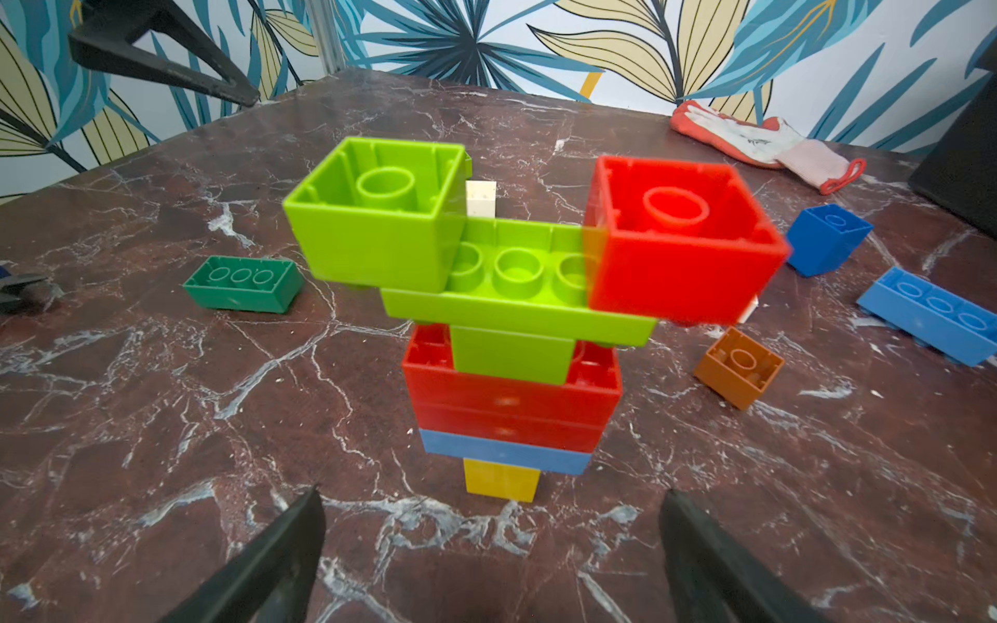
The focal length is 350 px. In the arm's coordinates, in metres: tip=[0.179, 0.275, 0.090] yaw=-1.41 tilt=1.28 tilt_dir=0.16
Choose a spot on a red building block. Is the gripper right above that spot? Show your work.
Red building block: pixel (512, 398)
Where the gripper would land: (492, 579)
Error right in the picture: about 0.006 m
Error up in the picture: about 0.025 m
Picture right, in the arm's axes = (cos(yaw), sin(yaw)) = (cos(-1.41), sin(-1.41)) = (0.160, -0.987)
Picture up, in the arm's axes = (-sin(yaw), cos(yaw)) = (0.987, 0.160)
Move = error right * picture right + error up * picture up = 0.006 * (0.160, -0.987) + 0.025 * (0.987, 0.160) = (0.026, -0.002) m
New position = tip + move = (0.179, 0.275) + (0.026, -0.002) = (0.205, 0.273) m
Length of the move = sqrt(0.026^2 + (-0.002)^2) = 0.026 m
Lined up (within 0.02 m)? 0.026 >= 0.02, so no
